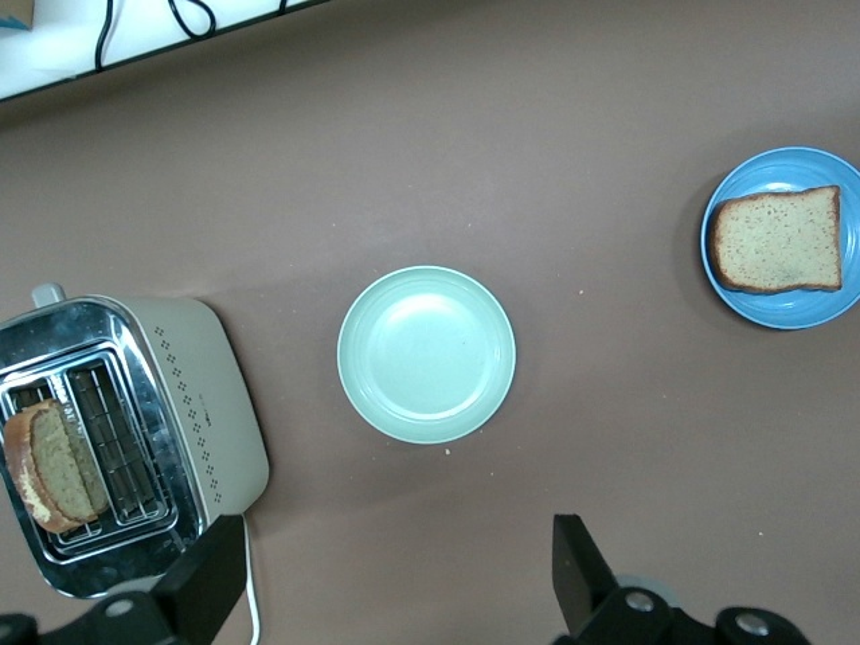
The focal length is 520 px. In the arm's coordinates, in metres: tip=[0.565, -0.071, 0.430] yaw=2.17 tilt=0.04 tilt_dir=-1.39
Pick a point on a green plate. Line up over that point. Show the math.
Green plate: at (425, 343)
Where the gripper would land: (441, 356)
Gap right in the picture ≈ -0.018 m
Gap up in the picture ≈ 0.015 m
Picture right, in the arm's axes = (cos(yaw), sin(yaw)) = (cos(2.17), sin(2.17)) = (-0.564, 0.826)
Picture up, in the arm's axes = (-sin(yaw), cos(yaw)) = (-0.826, -0.564)
Move = gap right · picture right + gap up · picture up = -0.018 · (-0.564, 0.826) + 0.015 · (-0.826, -0.564) = (-0.002, -0.023) m
Goal = tip + move = (0.565, -0.071) + (-0.002, -0.023) = (0.563, -0.094) m
Distance to move = √((-0.002)² + (-0.023)²) = 0.023 m
Already lined up (within 0.02 m)? 0.023 ≥ 0.02, so no
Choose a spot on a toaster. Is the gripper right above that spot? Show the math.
Toaster: at (141, 370)
Where the gripper would land: (441, 356)
Gap right in the picture ≈ -0.242 m
Gap up in the picture ≈ 0.013 m (as if seen from straight overhead; perspective puts the point's pixel below the landing spot)
Picture right, in the arm's axes = (cos(yaw), sin(yaw)) = (cos(2.17), sin(2.17)) = (-0.564, 0.826)
Picture up, in the arm's axes = (-sin(yaw), cos(yaw)) = (-0.826, -0.564)
Move = gap right · picture right + gap up · picture up = -0.242 · (-0.564, 0.826) + 0.013 · (-0.826, -0.564) = (0.126, -0.207) m
Goal = tip + move = (0.565, -0.071) + (0.126, -0.207) = (0.691, -0.278) m
Distance to move = √(0.126² + (-0.207)²) = 0.242 m
Lined up (within 0.02 m)? 0.242 ≥ 0.02, so no
